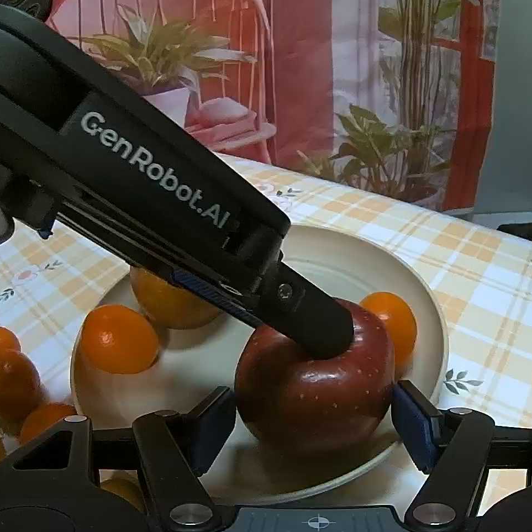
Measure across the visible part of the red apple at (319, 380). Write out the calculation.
Physical span ≈ 5.3 cm
Endpoints: (238, 409), (393, 356)
Apparent span = √((393 − 238)² + (409 − 356)²) = 164 px
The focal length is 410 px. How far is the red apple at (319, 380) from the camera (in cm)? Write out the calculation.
Depth = focal length × physical span ÷ apparent span = 410 × 5.3 ÷ 164 = 13.2 cm
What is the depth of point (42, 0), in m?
0.101
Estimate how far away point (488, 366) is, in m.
0.213
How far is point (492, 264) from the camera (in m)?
0.290
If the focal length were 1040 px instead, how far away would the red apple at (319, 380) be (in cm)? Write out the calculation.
Depth = focal length × physical span ÷ apparent span = 1040 × 5.3 ÷ 164 = 33.6 cm
